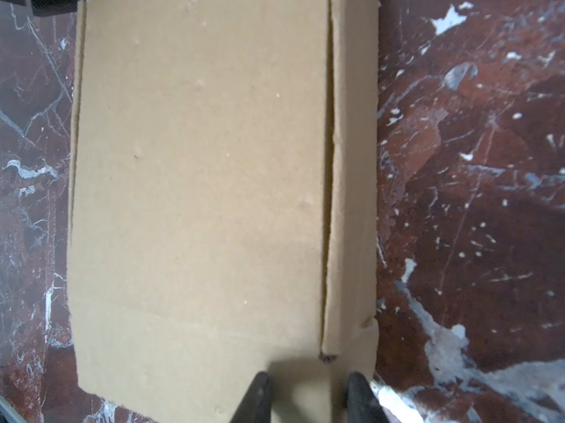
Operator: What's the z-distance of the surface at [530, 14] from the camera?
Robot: Somewhere near 10.3 centimeters.
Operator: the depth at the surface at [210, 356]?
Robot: It's about 10.6 centimeters away.
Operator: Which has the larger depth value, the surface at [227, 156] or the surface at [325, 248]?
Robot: Looks like the surface at [227, 156].
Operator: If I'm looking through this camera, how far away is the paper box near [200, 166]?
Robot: It's 11.4 centimeters away.
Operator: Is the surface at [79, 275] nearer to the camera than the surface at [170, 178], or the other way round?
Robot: The surface at [170, 178] is the nearer one.
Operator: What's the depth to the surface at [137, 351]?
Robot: Depth: 13.2 centimeters.
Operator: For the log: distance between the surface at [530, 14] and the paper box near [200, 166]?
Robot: Best guess: 13.6 centimeters.
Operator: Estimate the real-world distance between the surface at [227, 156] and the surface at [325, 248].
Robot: It comes to 4.9 centimeters.
